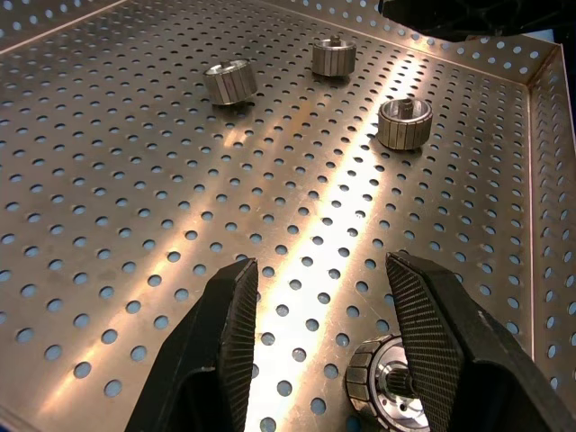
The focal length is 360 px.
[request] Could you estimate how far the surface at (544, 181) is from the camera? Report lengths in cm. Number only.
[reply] 25
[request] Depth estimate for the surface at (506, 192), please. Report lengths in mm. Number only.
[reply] 253
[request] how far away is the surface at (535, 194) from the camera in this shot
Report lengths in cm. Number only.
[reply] 25
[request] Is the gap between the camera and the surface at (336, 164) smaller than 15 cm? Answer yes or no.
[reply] No.
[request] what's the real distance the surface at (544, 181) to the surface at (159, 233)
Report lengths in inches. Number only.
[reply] 10
